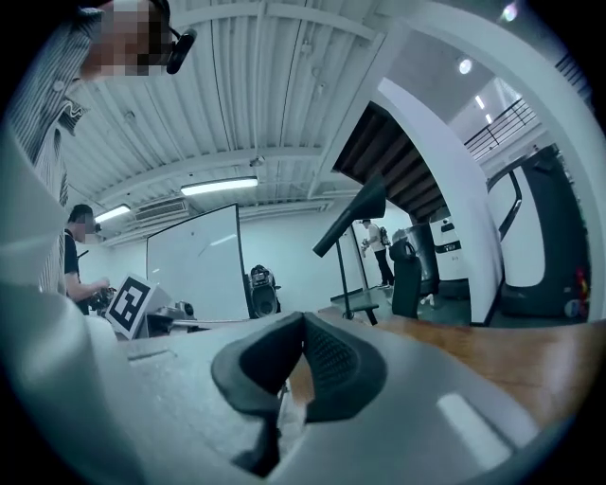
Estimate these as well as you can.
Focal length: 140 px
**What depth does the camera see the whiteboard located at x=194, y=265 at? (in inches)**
About 40.8 inches from the camera.

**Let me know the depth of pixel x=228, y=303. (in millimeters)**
The camera is 962 millimeters from pixel x=228, y=303.

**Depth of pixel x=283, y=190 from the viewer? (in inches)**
Roughly 127.5 inches.

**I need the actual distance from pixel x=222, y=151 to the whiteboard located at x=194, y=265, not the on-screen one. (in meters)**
roughly 1.765 meters

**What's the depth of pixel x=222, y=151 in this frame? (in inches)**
The camera is 70.0 inches from pixel x=222, y=151.

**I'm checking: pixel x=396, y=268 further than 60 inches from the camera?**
No.

